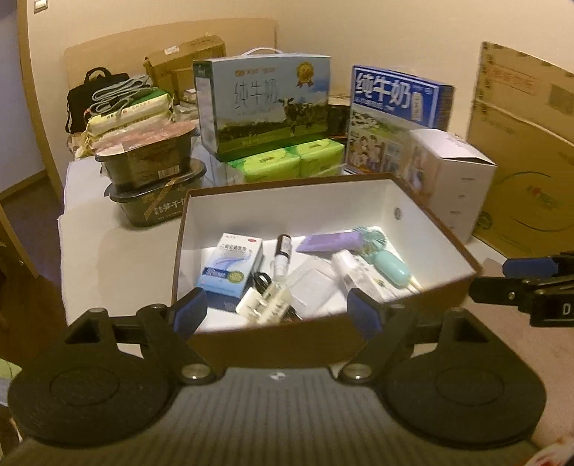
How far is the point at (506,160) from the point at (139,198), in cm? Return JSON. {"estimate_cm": 69.2}
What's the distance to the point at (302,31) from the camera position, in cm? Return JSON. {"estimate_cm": 133.7}
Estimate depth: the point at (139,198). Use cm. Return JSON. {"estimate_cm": 45.6}
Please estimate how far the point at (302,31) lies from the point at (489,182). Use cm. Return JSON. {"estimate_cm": 149.3}
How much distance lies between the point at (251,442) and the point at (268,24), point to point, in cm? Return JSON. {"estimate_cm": 198.6}
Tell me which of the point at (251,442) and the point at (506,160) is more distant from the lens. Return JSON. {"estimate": "point at (506,160)"}
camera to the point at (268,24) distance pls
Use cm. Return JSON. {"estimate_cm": 143.7}
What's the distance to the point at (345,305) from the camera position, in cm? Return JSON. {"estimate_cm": 37.7}
